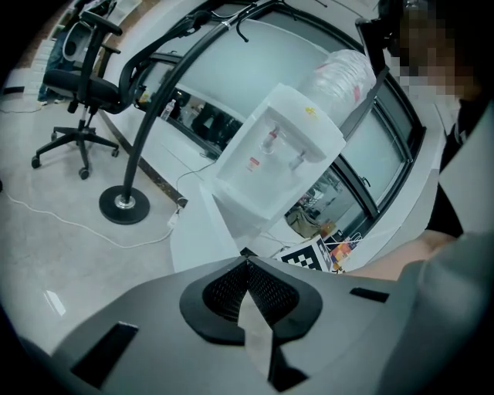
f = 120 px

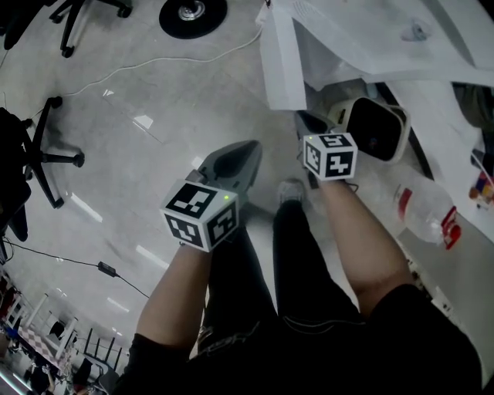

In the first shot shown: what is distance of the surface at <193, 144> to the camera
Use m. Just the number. 0.864
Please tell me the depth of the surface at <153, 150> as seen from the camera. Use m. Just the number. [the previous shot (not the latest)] 0.728
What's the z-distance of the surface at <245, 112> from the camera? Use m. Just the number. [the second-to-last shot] 0.896
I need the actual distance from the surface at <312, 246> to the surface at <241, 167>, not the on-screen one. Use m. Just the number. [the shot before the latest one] 0.329
